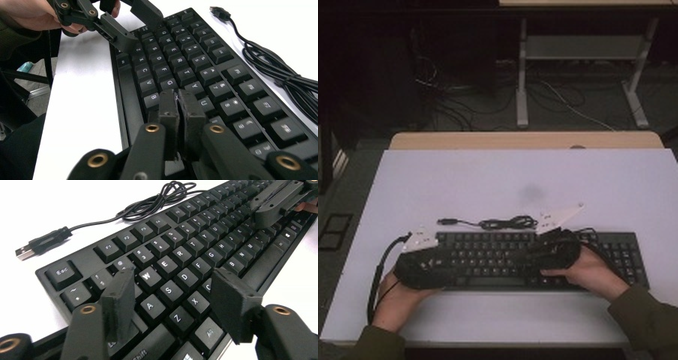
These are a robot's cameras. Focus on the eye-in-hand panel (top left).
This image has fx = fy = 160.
[request] the depth at the spot at pixel (188, 169)? Give it in cm. Roughly is fine. Spell it out.
[reply] eleven centimetres
[request] Checking: how far is the black keyboard at (176, 63) from the spot at pixel (250, 111)? Give it in cm. Roughly is fine. Spell it out.
[reply] eight centimetres
[request] Need the closer of the black keyboard at (176, 63) and the spot at pixel (242, 12) to the camera.
[reply] the black keyboard at (176, 63)
